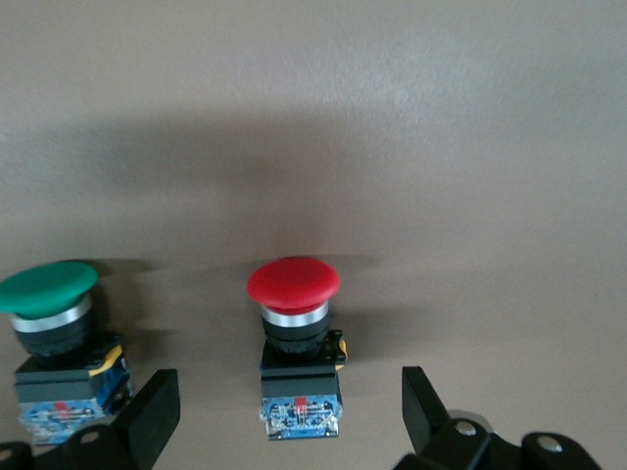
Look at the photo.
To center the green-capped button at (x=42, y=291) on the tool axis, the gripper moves 10.3 centimeters left and 3.7 centimeters up.
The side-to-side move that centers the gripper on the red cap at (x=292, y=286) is 0.1 centimeters right.
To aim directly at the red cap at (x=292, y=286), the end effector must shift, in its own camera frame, up.
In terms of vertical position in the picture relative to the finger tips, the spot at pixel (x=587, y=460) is further down.
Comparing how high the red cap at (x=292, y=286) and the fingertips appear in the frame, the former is higher.
